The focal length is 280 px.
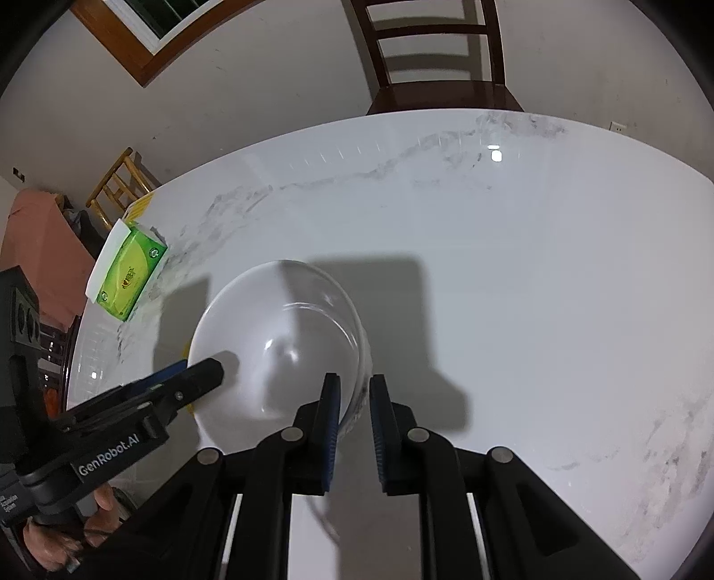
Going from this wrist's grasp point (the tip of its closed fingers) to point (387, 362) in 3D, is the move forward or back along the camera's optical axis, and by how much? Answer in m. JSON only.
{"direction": "forward", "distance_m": 0.044}

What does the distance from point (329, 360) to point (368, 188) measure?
15.8 cm

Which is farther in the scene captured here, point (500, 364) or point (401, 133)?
point (401, 133)

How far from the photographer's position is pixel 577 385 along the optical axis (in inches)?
4.88

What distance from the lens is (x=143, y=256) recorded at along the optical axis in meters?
0.297

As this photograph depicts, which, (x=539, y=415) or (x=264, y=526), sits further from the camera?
(x=539, y=415)

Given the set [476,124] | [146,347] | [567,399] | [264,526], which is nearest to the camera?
[264,526]

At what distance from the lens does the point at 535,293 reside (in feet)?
0.505

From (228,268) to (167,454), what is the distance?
0.208 meters

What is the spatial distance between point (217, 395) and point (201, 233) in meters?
0.240

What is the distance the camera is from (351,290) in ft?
0.657

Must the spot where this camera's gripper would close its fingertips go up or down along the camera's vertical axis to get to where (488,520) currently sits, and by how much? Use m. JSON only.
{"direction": "down", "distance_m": 0.020}

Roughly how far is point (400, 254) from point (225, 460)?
0.172 m

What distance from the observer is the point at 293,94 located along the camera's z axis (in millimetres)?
700

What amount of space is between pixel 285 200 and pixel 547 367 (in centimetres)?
27.4

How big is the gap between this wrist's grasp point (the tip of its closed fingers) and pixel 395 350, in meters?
0.053

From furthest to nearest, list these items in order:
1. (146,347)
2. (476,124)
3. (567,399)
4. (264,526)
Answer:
(146,347)
(476,124)
(567,399)
(264,526)

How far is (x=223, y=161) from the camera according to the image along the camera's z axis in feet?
1.200

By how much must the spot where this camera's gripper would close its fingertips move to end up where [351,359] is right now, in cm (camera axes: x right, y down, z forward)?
(-0.2, -0.7, 2.8)

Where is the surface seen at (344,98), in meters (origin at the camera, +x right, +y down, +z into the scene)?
(-0.025, -0.699, 0.715)

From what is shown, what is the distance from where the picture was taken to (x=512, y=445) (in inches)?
5.03

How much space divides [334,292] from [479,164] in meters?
0.186

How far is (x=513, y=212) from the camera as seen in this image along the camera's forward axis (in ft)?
0.585

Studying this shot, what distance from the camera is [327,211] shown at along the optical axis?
23.8 centimetres

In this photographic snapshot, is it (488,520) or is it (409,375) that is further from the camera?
(409,375)

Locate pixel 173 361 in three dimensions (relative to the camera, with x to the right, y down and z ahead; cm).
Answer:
(-18.9, 5.5, 24.2)

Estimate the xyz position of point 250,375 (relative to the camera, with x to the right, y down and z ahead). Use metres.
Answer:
(-0.069, 0.045, 0.174)
